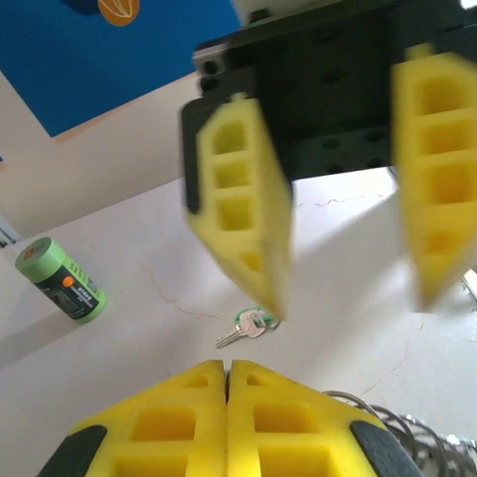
Suppose a toss meant for the silver key at (x=248, y=328) hit the green can at (x=44, y=262) instead. Did it go wide to the left or right of the target, as seen by the camera? Left
Does nudging the green can at (x=44, y=262) toward the left edge of the picture mean closing in on the silver key at (x=248, y=328) sideways? No
